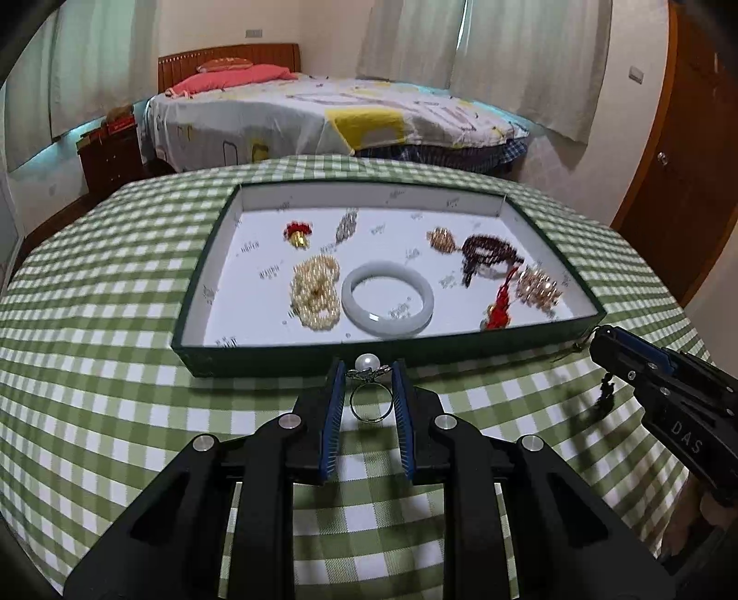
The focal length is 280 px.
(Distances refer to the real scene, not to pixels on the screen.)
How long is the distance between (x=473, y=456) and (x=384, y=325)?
0.13m

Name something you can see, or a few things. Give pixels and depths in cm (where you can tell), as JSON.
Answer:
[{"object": "green checked cloth", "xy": [92, 393]}, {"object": "wooden door", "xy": [682, 184]}, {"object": "pearl strand", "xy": [316, 290]}, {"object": "silver pearl ring", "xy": [369, 393]}, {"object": "jade bangle", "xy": [387, 304]}, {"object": "green tray", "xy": [193, 295], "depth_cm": 16.0}]

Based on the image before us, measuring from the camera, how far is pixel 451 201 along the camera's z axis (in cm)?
32.4

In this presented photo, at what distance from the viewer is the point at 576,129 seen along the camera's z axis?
101.2 centimetres

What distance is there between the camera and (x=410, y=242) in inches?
10.79

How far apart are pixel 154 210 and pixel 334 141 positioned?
333 mm

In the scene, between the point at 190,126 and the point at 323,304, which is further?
the point at 190,126

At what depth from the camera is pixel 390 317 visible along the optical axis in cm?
20.4

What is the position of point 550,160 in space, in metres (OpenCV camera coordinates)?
(1.060, -0.804, 1.275)

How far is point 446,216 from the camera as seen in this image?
12.72 inches

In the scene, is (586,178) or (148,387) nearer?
(148,387)

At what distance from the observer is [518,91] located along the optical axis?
1.09 metres

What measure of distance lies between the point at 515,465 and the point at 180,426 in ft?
0.55

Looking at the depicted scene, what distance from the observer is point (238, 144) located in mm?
635

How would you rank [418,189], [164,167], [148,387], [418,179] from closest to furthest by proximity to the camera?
[148,387] → [418,189] → [418,179] → [164,167]

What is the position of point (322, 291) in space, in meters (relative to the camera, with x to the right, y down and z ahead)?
(-0.033, -0.005, 0.201)

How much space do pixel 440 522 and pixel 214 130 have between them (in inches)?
39.90
